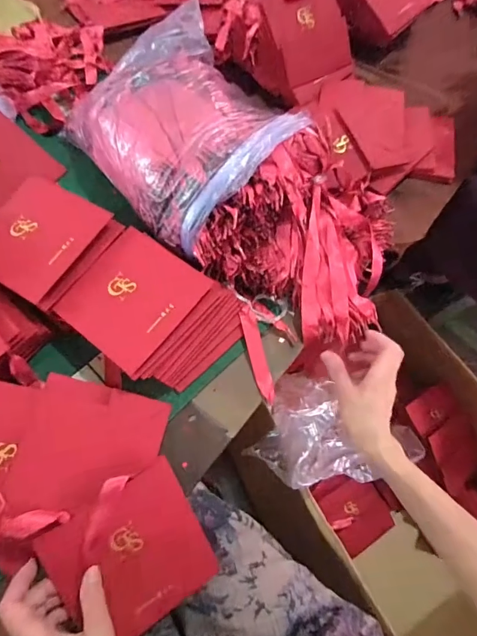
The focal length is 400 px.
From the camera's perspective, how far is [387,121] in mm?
639

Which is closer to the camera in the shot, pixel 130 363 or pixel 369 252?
pixel 130 363

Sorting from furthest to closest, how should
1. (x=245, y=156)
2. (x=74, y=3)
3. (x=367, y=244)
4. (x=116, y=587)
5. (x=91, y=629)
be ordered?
(x=74, y=3), (x=367, y=244), (x=245, y=156), (x=116, y=587), (x=91, y=629)

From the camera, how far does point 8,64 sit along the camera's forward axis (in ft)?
2.187

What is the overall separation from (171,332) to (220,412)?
0.115 meters

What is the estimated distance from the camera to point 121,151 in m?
0.509

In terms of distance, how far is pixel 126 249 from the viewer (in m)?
0.489

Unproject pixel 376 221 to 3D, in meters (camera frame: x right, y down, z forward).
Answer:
(0.189, -0.132, 0.542)

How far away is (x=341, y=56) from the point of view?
0.677 metres

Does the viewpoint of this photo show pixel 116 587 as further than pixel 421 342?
No

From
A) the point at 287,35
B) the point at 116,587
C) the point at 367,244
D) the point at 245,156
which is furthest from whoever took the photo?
the point at 287,35

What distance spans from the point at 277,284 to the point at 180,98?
26.4cm

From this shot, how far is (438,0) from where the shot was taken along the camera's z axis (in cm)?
84.0

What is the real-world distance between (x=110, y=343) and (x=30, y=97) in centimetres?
47.2

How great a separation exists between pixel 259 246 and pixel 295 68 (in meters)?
0.358

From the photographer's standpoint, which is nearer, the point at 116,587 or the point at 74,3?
the point at 116,587

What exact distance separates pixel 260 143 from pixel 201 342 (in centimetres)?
25.2

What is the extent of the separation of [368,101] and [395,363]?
45.1cm

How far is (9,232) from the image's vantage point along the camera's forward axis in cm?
48.0

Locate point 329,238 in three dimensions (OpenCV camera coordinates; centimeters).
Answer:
(11.8, -10.4, 51.5)

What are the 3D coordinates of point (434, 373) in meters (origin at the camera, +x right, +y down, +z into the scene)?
(0.420, 0.117, 0.853)

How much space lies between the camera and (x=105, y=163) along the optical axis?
539 mm

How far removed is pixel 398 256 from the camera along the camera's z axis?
1.994 feet
